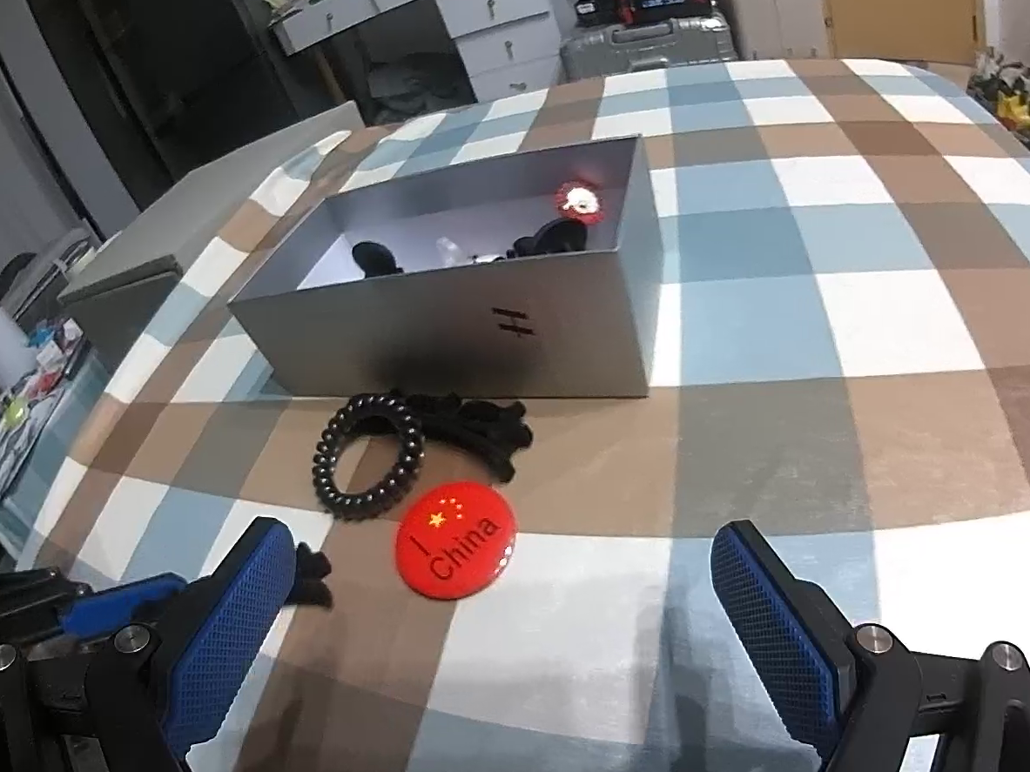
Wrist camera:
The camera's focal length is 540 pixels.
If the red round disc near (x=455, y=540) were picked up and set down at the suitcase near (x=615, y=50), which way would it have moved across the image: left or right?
right

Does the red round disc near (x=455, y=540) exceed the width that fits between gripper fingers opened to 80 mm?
no

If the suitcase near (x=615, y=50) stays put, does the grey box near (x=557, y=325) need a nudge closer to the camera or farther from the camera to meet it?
farther

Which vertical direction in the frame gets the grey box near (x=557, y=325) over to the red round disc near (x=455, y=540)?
down

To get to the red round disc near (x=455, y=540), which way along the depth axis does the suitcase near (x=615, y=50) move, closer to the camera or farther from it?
closer

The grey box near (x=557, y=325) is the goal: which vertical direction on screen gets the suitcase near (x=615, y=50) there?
down

